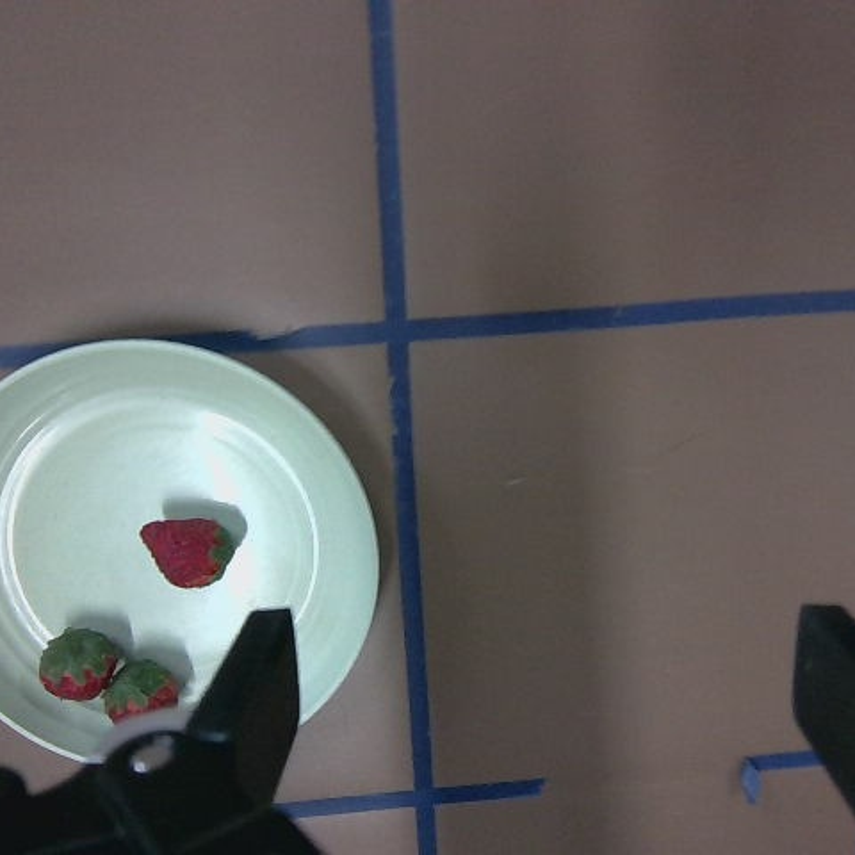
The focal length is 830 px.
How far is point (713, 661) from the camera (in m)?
0.419
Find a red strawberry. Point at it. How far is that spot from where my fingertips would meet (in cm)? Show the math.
Where the fingertips would meet: pixel (544, 626), depth ~ 15.9 cm
Red strawberry: pixel (81, 659), depth ~ 36.6 cm
Ahead = object depth - fingertip depth = 36.6 - 15.9 = 20.7 cm
Right of the fingertips ~ -18.9 cm
Down from the fingertips ~ 6.5 cm
Straight-line distance = sqrt(ahead**2 + right**2 + down**2) = sqrt(20.7**2 + (-18.9)**2 + 6.5**2) = 28.8 cm
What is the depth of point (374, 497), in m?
0.387
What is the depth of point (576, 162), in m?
0.359
